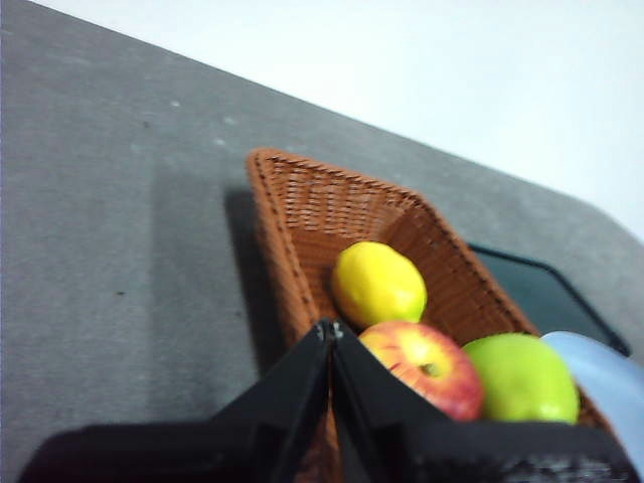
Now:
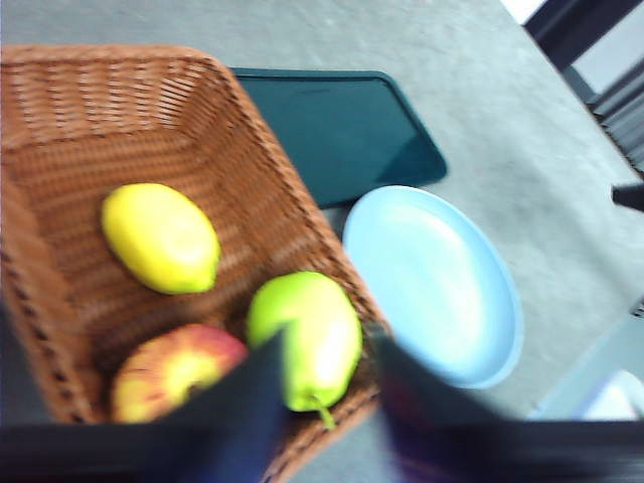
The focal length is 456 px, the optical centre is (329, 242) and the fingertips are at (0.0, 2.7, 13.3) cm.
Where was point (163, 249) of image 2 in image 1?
[387, 280]
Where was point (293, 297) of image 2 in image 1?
[507, 342]
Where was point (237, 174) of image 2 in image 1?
[433, 278]
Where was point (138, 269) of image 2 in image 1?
[360, 299]
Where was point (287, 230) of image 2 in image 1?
[481, 321]
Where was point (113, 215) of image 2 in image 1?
[348, 258]
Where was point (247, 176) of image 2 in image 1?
[441, 279]
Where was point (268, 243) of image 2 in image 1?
[458, 334]
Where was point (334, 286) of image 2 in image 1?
[547, 347]
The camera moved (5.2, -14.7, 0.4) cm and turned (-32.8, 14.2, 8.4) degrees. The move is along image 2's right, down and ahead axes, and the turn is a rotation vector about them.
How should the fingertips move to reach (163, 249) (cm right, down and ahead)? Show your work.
In image 1: (387, 280)
Lens distortion: small
Without the rotation = (387, 280) rotated by (32.8, -14.2, -8.4) degrees = (255, -3)
Parallax in y = -3 − 249 = -252 px
Pixels from centre = -3 − 242 = -245 px
Depth = (focal length × move down − pixels from centre × move ahead) ÷ parallax = (456 × (-14.7) − (-245) × 0.4) ÷ (-252) = (-6703.2 − (-98)) ÷ (-252) = -6605.2 ÷ (-252) = 26.2 cm
Right of the camera = (x − centre x) × depth ÷ focal length = (163 − 329) × 26.2 ÷ 456 = -9.5 cm
Down from the camera = (y − centre y) × depth ÷ focal length = (249 − 242) × 26.2 ÷ 456 = 0.4 cm
Offset = (right, down, depth) − fingertips = (-9.5, 0.4, 26.2) − (0.0, 2.7, 13.3) = (-9.5, -2.3, 12.9) cm
Between the fingers? no
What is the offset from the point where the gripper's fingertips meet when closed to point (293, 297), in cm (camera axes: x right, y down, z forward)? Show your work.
In image 1: (507, 342)
Lens distortion: small
Without the rotation = (507, 342) rotated by (32.8, -14.2, -8.4) degrees = (382, 54)
Parallax in y = 54 − 297 = -243 px
Pixels from centre = 54 − 242 = -188 px
Depth = (focal length × move down − pixels from centre × move ahead) ÷ parallax = (456 × (-14.7) − (-188) × 0.4) ÷ (-243) = (-6703.2 − (-75.2)) ÷ (-243) = -6628 ÷ (-243) = 27.3 cm
Right of the camera = (x − centre x) × depth ÷ focal length = (293 − 329) × 27.3 ÷ 456 = -2.2 cm
Down from the camera = (y − centre y) × depth ÷ focal length = (297 − 242) × 27.3 ÷ 456 = 3.3 cm
Offset = (right, down, depth) − fingertips = (-2.2, 3.3, 27.3) − (0.0, 2.7, 13.3) = (-2.2, 0.6, 14.0) cm
Between the fingers? no
